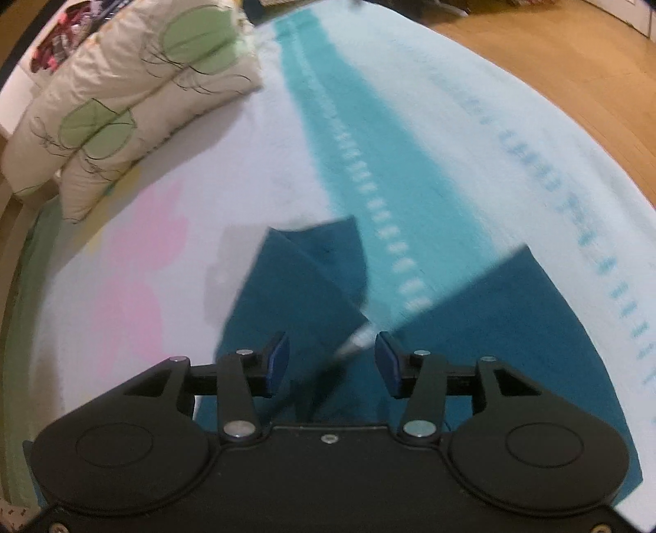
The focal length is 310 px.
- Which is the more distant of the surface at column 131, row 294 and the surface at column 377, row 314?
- The surface at column 131, row 294.
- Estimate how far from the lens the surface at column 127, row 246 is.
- 14.6 in.
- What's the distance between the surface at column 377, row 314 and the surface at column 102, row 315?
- 14.7 in.
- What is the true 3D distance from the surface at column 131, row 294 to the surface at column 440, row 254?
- 13.9 in.
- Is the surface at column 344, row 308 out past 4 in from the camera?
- Yep.
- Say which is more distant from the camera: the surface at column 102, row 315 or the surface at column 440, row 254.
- The surface at column 102, row 315.
